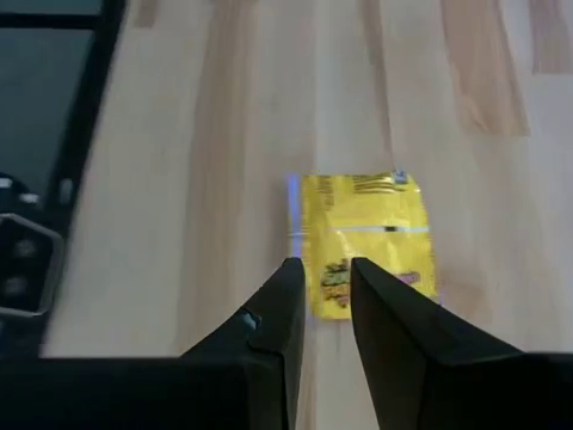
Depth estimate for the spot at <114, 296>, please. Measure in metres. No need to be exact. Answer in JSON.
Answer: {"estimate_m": 0.21}
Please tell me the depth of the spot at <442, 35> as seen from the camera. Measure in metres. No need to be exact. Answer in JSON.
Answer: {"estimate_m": 0.27}
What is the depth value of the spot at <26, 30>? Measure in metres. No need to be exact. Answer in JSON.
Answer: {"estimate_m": 0.28}
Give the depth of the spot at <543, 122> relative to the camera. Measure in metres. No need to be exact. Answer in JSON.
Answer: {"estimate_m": 0.24}
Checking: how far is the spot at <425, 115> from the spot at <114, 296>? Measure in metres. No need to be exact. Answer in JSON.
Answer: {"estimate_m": 0.21}
